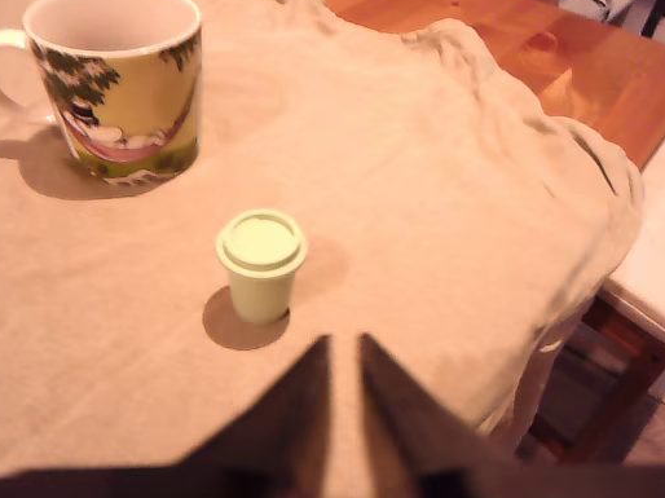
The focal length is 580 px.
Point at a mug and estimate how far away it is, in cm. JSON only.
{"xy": [123, 76], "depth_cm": 26.1}
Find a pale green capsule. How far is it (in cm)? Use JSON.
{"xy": [260, 263], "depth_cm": 22.1}
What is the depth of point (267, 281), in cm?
22.2
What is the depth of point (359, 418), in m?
0.222
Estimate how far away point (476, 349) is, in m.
0.251
